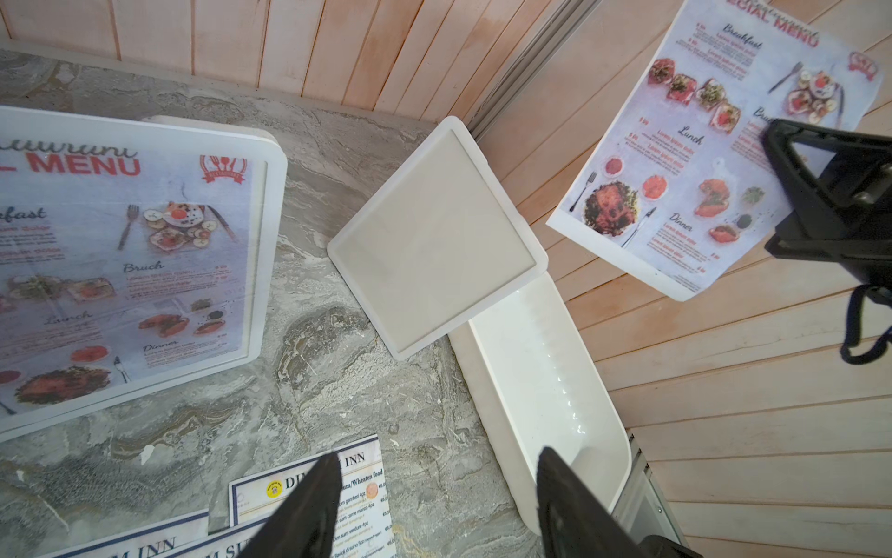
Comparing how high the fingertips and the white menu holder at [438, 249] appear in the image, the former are lower.
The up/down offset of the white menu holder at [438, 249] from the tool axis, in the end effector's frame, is 2.7 centimetres down.
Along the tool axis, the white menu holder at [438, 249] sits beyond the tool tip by 24.1 centimetres.
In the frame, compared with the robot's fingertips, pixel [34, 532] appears lower.
